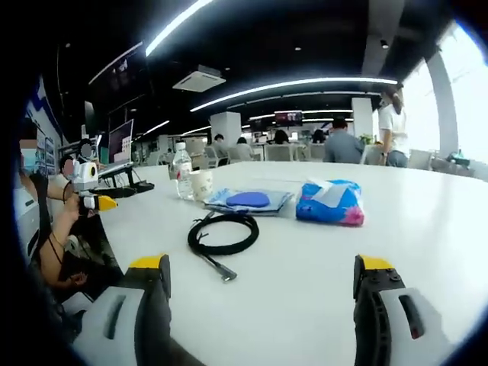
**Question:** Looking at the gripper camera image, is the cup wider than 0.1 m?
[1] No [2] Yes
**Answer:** [1] No

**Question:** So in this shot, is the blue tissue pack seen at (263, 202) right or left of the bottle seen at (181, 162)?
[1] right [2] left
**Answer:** [1] right

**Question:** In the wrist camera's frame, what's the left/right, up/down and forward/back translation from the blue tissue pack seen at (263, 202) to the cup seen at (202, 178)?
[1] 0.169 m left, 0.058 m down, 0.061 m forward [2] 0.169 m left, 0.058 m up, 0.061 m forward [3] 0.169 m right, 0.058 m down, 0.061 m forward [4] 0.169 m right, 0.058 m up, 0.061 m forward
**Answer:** [2] 0.169 m left, 0.058 m up, 0.061 m forward

